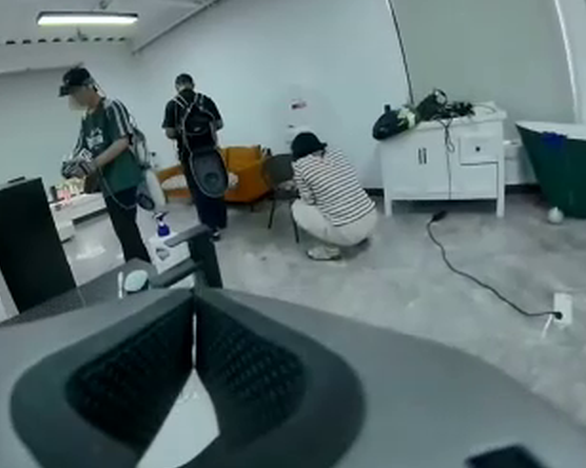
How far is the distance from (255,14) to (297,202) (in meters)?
2.405

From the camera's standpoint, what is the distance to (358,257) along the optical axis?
2.175m

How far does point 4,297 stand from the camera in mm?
1042

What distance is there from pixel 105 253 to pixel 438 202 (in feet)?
10.955

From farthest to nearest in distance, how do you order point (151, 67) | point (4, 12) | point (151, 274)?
point (151, 67) → point (4, 12) → point (151, 274)

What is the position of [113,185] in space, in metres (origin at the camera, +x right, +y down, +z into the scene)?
(-1.083, -0.254, 1.510)

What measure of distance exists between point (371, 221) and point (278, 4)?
255.3cm

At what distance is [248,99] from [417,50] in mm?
2016

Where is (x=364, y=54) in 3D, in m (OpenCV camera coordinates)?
(0.823, -1.718, 2.608)

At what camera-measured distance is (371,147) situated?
3027 mm

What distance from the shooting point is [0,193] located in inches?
33.47

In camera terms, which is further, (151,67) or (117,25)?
(151,67)

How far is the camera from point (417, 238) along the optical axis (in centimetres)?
226.3

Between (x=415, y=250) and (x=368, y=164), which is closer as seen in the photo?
(x=415, y=250)

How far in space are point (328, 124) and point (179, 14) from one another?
263.0 centimetres

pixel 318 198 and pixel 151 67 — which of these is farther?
pixel 151 67

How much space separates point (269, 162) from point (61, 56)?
3680mm

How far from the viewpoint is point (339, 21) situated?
251.6cm

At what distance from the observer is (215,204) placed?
9.110 feet

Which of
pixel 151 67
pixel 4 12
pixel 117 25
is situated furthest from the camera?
pixel 151 67

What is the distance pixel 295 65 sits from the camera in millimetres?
2907

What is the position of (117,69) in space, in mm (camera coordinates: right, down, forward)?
(-2820, -2666, 3576)

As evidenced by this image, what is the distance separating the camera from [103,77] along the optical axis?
3.424 meters
